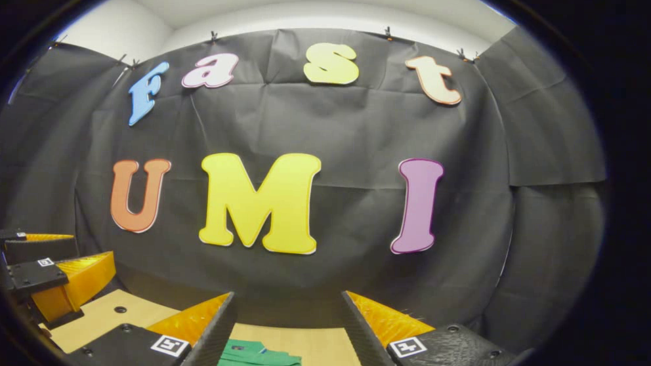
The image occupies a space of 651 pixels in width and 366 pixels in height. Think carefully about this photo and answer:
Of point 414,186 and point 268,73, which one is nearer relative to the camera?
point 414,186

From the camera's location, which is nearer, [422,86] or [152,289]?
[152,289]

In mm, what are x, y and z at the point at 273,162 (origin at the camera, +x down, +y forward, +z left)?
(-67, 568, 143)

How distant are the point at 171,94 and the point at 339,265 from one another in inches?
36.39

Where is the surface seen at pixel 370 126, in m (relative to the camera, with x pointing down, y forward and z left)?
(-0.201, 0.627, -0.144)

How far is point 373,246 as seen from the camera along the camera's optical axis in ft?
1.795

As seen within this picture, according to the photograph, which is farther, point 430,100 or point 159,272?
point 430,100

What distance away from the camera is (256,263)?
0.509 m

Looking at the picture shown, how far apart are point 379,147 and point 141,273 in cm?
91.8

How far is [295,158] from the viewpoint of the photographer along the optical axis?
0.573 metres

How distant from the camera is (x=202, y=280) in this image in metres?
0.478

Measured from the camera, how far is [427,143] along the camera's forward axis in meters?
0.612

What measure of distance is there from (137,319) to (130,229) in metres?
0.365

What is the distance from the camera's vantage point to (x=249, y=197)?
539 millimetres

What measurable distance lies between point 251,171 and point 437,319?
0.881 metres

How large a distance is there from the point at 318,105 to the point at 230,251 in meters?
0.566

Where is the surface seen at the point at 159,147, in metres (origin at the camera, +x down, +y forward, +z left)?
(-0.158, 0.541, 0.549)

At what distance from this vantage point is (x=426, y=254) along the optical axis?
1.846 feet

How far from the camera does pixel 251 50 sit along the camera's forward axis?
0.684 m

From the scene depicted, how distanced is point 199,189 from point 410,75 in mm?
892

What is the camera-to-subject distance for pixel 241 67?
0.659 meters
